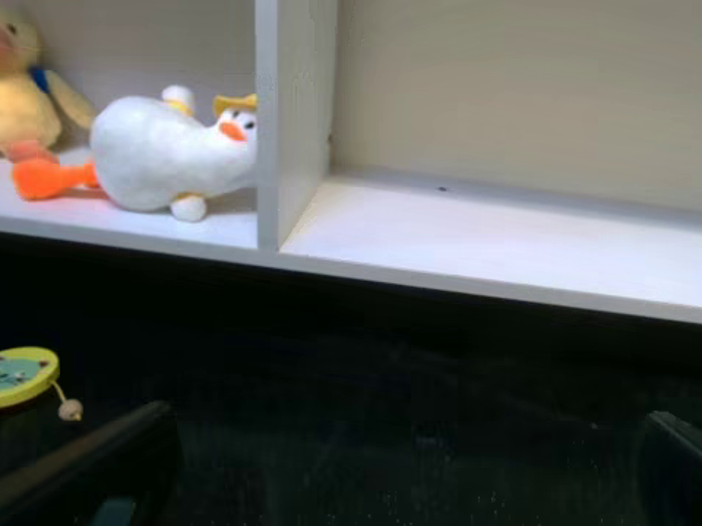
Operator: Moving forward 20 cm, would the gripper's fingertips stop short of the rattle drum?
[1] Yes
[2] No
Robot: 2
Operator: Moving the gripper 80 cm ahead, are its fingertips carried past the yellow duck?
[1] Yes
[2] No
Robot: 1
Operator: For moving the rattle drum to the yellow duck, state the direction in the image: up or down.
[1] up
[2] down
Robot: 1
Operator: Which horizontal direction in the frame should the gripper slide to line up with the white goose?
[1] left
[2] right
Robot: 1
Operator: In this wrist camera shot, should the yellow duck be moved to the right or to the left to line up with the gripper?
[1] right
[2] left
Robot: 1
